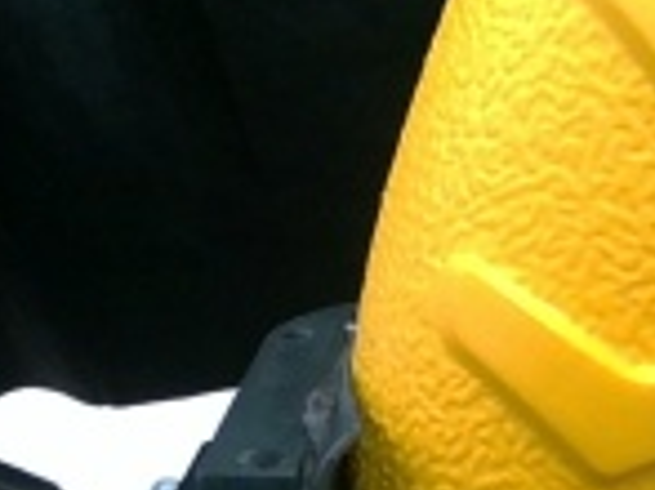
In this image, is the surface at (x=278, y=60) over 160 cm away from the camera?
No.
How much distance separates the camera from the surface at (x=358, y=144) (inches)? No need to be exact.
I'd estimate 49 in.
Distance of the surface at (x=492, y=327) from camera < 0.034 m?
No.
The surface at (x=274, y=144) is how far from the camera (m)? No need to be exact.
Roughly 1.26 m from the viewpoint.
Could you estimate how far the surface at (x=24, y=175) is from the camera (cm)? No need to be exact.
Close to 132 cm.
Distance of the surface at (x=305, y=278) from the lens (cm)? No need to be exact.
Around 136 cm.
